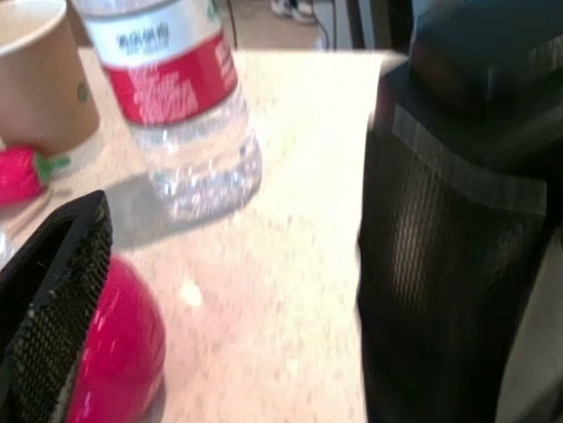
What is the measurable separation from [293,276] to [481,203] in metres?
0.24

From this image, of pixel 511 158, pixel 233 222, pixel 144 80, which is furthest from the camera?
pixel 233 222

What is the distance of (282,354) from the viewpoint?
28.6cm

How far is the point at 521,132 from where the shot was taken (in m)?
0.09

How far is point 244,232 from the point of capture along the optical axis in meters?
0.35

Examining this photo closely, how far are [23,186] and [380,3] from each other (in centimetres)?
107.7

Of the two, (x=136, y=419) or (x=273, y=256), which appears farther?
(x=273, y=256)

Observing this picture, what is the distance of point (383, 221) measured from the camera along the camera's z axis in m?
0.10

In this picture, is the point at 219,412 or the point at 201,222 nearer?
the point at 219,412

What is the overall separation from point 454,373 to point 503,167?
0.04m

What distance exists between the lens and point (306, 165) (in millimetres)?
390

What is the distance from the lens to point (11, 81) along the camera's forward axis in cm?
38.7

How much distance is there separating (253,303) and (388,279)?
0.21 metres

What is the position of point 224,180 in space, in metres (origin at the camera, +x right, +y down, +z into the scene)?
(-0.030, -0.016, 0.362)

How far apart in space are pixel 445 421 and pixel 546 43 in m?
0.06

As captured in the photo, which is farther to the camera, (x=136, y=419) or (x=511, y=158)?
(x=136, y=419)

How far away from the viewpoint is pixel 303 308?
0.30m

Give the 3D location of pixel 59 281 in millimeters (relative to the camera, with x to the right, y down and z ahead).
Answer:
(-32, 10, 96)

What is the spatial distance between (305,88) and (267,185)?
0.11 metres

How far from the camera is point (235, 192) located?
36.7 cm

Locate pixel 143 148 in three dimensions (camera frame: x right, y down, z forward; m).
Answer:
(-0.071, -0.032, 0.350)

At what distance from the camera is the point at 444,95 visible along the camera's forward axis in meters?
0.09

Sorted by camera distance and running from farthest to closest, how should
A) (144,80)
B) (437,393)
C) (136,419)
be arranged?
(144,80)
(136,419)
(437,393)
